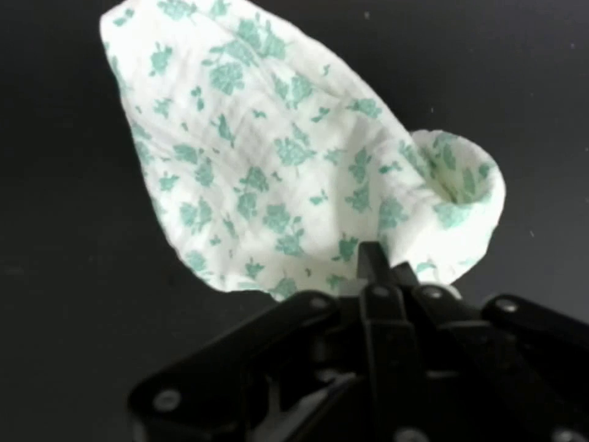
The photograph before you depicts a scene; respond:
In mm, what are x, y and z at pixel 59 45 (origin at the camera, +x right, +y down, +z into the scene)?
(-128, -95, 248)

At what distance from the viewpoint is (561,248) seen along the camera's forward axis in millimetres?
276

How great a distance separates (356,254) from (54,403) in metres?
0.367

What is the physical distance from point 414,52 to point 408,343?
17.9 cm

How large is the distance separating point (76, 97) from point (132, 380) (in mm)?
239

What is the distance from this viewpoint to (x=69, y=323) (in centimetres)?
35.7

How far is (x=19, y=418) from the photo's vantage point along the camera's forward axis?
427 millimetres

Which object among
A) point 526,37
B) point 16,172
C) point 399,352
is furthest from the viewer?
point 16,172

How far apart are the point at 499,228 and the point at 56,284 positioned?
312 millimetres

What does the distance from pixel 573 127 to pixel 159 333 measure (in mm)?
311

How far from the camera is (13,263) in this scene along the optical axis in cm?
33.1

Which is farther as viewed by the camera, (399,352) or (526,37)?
(526,37)

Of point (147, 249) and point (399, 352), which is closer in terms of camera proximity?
point (399, 352)

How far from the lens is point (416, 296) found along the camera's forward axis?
0.126m

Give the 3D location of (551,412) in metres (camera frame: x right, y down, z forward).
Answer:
(0.043, 0.032, 0.074)

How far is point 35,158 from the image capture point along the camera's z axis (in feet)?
0.935

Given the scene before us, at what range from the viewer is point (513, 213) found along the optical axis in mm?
268

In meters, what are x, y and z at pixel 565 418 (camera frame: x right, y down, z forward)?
(0.044, 0.032, 0.073)

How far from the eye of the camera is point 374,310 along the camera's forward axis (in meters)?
0.118

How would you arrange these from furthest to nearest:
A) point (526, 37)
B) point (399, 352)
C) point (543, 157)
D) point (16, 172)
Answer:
point (16, 172) > point (543, 157) > point (526, 37) > point (399, 352)

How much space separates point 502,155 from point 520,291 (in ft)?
0.323

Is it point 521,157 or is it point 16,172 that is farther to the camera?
point 16,172

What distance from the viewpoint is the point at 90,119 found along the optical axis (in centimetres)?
26.8
